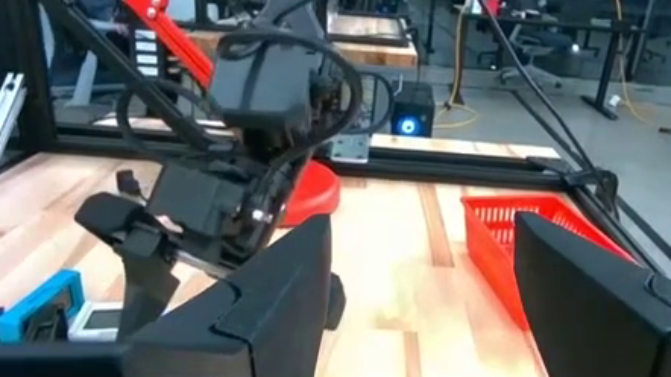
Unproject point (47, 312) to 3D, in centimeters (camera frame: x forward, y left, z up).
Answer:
(37.7, 20.2, -8.7)

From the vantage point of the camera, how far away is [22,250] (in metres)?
0.492

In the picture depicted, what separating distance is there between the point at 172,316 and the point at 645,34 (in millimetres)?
4849

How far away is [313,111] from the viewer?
320mm

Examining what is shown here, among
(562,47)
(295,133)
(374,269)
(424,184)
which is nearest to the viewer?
(295,133)

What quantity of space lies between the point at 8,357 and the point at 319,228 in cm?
6.4

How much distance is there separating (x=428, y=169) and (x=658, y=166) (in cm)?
314.2

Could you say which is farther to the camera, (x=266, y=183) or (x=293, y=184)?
(x=293, y=184)

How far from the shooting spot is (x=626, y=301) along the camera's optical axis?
0.064 m

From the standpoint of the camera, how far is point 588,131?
370.7cm

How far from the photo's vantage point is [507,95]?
4290mm

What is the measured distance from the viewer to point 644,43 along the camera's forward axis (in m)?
4.105

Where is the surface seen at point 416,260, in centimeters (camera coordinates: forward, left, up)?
(50.0, -8.3, -7.2)

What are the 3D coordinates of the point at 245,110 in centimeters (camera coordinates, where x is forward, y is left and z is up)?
(28.9, 5.1, 4.5)

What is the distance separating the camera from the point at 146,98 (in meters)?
0.649

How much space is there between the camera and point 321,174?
0.620 m

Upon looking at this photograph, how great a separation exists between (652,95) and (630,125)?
681 mm

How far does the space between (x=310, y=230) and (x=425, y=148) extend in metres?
0.687

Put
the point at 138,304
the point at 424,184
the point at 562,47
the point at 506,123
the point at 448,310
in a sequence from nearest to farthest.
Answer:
1. the point at 138,304
2. the point at 448,310
3. the point at 424,184
4. the point at 506,123
5. the point at 562,47

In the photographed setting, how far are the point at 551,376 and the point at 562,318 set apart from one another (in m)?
0.013

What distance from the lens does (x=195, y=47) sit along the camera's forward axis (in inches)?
22.57

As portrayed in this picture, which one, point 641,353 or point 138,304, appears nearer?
point 641,353
